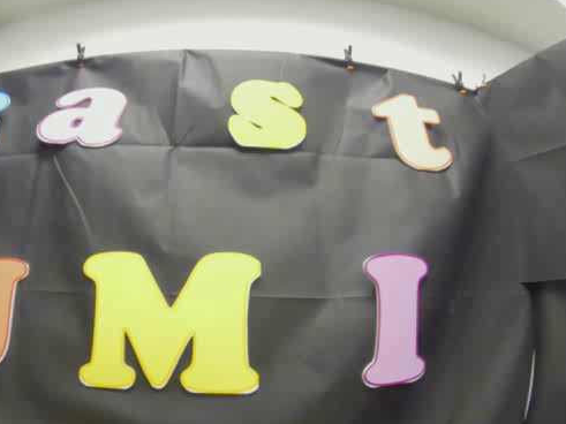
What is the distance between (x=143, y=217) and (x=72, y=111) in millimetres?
411

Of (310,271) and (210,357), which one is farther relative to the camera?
(310,271)

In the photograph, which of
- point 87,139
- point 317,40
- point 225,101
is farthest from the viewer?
point 317,40

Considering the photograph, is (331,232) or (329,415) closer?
(329,415)

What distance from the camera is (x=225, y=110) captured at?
2.936 feet

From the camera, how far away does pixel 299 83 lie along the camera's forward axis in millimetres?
987

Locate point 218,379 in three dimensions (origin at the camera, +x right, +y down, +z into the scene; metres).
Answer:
(-0.112, 0.352, 0.613)

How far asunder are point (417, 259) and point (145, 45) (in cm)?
104.2

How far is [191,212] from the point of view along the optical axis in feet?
2.476

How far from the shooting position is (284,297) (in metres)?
0.708

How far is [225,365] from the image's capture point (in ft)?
2.057

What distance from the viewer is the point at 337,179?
85.8 centimetres

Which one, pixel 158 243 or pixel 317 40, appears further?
pixel 317 40

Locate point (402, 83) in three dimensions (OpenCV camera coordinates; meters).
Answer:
(0.384, -0.466, 1.043)

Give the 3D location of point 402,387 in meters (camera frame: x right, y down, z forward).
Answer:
(0.274, 0.392, 0.669)

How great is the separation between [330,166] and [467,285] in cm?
44.6

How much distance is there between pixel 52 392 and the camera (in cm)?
52.5

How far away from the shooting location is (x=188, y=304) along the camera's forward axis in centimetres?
66.5

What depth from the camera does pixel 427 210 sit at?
0.846m

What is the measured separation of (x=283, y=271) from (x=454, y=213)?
18.42 inches

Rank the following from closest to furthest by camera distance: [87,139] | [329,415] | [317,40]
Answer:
[329,415] → [87,139] → [317,40]

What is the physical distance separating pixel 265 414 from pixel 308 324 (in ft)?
0.711

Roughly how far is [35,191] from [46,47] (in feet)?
2.356
